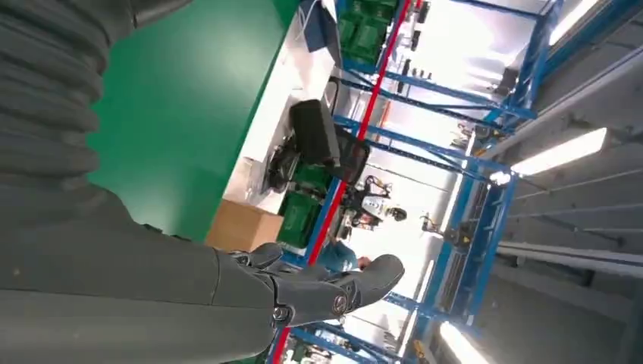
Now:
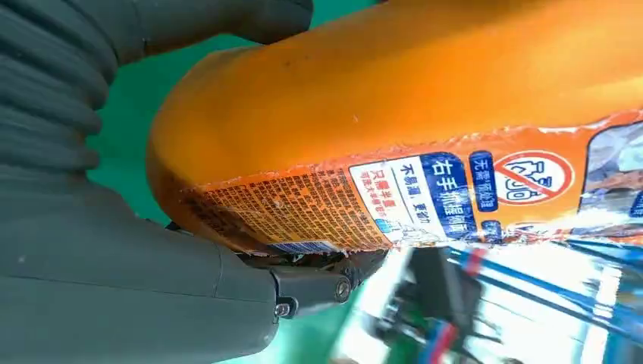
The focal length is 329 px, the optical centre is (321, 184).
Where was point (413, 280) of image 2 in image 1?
[298, 137]
